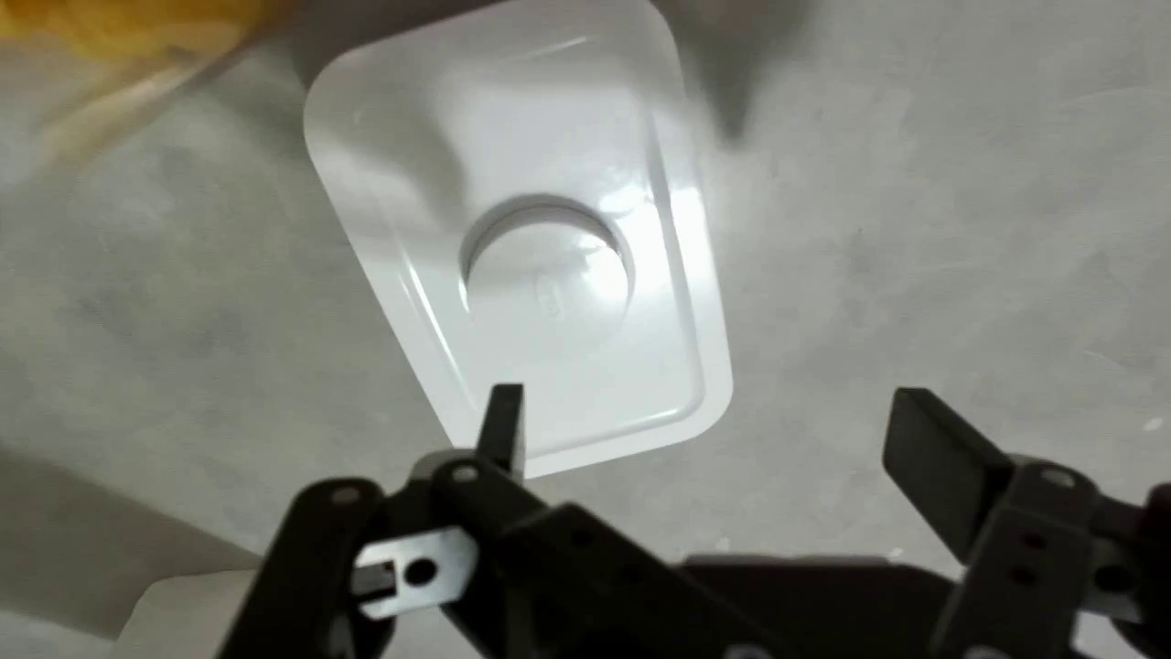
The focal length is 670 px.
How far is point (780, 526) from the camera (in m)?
0.334
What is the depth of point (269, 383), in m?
0.270
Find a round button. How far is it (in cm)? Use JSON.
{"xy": [546, 271], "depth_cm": 20.2}
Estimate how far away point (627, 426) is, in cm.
24.9
